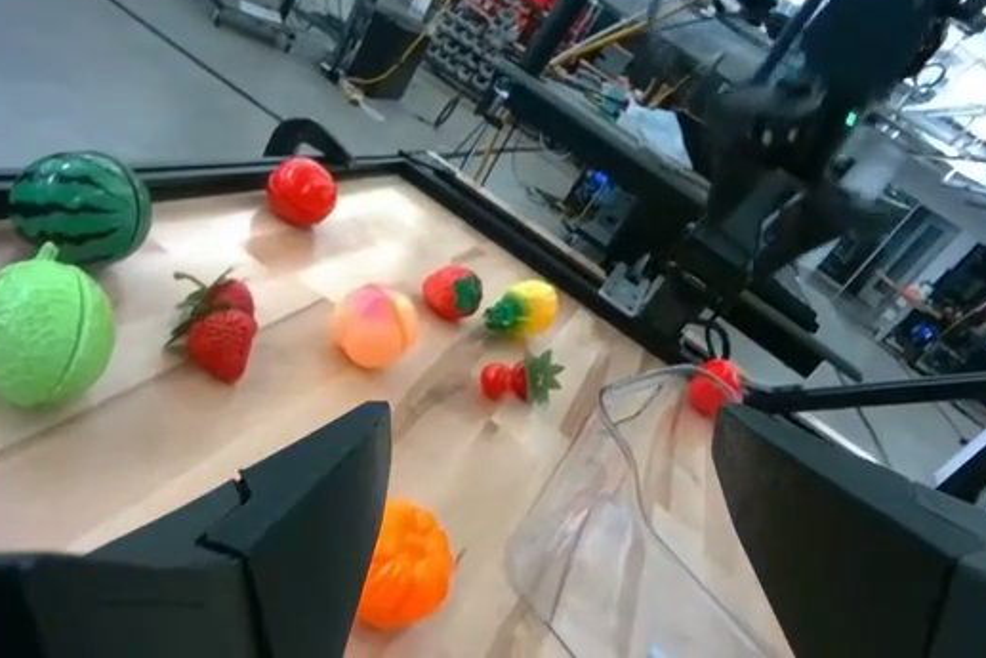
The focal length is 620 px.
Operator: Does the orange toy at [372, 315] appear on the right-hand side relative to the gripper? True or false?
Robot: false
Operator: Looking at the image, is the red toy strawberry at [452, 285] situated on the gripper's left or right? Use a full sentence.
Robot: The side of the gripper that the red toy strawberry at [452, 285] is on is the left.
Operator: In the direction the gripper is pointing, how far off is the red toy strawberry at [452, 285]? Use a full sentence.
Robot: Measured along the approach axis, the fingertips are short of the red toy strawberry at [452, 285] by 37.6 centimeters.
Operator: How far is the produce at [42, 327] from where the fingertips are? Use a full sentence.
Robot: The gap from the gripper tips to the produce at [42, 327] is around 22.7 centimeters.
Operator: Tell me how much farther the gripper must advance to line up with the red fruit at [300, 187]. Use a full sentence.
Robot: To be level with the red fruit at [300, 187], the gripper must still advance 39.7 centimeters.
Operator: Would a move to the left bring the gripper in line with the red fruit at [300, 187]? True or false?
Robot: true
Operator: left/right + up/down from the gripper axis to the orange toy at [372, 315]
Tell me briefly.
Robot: Shift 8.8 centimeters left and 7.0 centimeters down.
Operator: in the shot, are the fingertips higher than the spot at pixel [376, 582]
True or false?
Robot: True.
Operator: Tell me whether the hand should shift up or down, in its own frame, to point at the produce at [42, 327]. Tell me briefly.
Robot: It's down.
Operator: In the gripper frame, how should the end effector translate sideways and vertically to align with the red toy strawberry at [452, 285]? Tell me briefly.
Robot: It's 4.8 centimeters left and 8.6 centimeters down.
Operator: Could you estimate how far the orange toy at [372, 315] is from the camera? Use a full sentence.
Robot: The distance between the lens and the orange toy at [372, 315] is 37.7 centimeters.
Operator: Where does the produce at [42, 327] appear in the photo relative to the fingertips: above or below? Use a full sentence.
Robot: In the photo, the produce at [42, 327] is above the fingertips.
